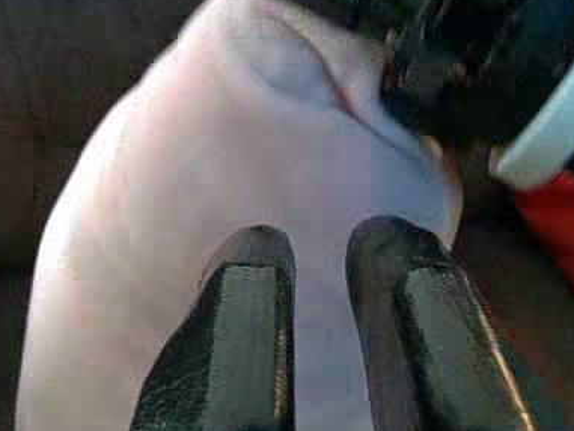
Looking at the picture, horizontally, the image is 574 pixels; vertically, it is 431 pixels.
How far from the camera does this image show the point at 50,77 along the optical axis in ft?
1.605

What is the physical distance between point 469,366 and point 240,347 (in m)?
0.024

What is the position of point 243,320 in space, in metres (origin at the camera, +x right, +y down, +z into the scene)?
(-0.005, 0.012, 0.068)

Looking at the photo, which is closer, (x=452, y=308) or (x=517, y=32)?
(x=452, y=308)

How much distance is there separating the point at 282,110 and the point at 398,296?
0.090 meters

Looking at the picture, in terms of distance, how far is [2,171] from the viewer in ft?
1.652

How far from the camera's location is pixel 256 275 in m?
0.075

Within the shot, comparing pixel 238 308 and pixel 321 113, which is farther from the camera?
pixel 321 113

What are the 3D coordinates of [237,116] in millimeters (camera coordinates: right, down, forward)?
(-13, -25, 154)

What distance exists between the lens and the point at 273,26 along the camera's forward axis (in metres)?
0.148

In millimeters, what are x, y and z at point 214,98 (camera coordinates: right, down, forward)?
(-18, -30, 155)

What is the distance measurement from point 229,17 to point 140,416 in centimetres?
11.7

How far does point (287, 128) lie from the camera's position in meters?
0.155

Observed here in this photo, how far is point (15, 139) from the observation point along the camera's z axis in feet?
1.632

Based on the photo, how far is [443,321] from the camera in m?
0.066

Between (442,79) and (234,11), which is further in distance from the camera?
(234,11)

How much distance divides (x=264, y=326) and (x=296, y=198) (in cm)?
9.2

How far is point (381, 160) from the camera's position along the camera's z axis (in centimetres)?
15.3

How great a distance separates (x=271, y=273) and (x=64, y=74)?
47.2 cm

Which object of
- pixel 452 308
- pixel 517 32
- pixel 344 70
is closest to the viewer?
pixel 452 308

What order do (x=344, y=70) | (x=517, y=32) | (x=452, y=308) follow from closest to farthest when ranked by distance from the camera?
1. (x=452, y=308)
2. (x=517, y=32)
3. (x=344, y=70)

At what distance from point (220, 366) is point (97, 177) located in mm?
152

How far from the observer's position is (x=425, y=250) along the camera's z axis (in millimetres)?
80
